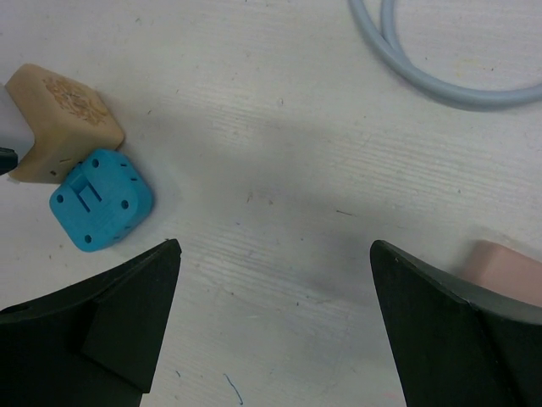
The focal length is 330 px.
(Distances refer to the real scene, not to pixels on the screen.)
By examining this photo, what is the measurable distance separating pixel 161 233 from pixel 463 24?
9.23 inches

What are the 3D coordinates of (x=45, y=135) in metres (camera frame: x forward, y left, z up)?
(0.204, 0.144, 0.045)

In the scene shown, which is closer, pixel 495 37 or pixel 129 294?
pixel 129 294

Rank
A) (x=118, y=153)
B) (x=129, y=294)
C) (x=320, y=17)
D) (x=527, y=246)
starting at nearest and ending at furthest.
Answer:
(x=129, y=294)
(x=527, y=246)
(x=320, y=17)
(x=118, y=153)

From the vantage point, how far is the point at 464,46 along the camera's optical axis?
187 mm

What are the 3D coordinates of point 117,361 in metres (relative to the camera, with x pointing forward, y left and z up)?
(0.092, 0.045, -0.043)

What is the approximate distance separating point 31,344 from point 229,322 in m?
0.179

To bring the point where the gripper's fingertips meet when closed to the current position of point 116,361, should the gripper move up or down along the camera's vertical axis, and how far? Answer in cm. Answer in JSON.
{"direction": "down", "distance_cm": 2.4}

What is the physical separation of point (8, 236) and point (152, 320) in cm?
25.8

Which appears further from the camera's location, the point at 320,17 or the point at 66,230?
the point at 66,230

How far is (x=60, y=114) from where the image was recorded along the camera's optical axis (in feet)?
0.668

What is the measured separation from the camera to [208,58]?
232mm

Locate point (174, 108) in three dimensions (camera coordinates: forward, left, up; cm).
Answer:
(24.0, 7.5, 7.3)

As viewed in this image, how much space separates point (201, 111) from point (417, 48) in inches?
5.68

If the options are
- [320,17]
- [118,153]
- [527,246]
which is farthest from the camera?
[118,153]

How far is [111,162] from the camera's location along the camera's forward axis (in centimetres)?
22.5

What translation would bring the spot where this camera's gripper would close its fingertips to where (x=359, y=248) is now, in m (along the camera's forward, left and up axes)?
(0.055, -0.052, -0.007)

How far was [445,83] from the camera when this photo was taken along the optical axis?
0.186 m

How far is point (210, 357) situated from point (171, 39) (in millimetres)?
230

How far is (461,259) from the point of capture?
0.189 metres

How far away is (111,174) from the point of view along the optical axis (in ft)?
0.737

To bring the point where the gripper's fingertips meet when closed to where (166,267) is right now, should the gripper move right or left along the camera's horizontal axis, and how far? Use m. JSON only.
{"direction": "left", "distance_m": 0.043}

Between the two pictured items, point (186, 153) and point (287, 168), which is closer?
point (287, 168)

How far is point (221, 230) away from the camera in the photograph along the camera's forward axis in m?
0.231

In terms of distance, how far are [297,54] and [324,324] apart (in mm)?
174

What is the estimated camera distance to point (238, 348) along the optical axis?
0.229m

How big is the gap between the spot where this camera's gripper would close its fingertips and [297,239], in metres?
0.068
